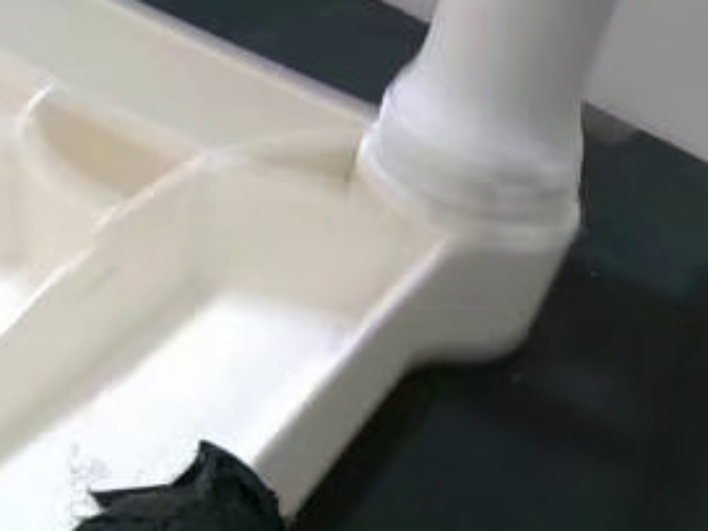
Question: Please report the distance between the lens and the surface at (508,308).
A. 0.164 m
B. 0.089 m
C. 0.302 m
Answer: C

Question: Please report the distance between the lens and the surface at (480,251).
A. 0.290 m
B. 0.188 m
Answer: A

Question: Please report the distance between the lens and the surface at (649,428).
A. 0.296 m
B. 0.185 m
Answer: A

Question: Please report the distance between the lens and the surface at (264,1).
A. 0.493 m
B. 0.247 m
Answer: A

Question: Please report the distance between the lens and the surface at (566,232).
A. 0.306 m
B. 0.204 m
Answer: A

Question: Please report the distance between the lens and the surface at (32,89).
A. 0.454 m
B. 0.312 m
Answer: B

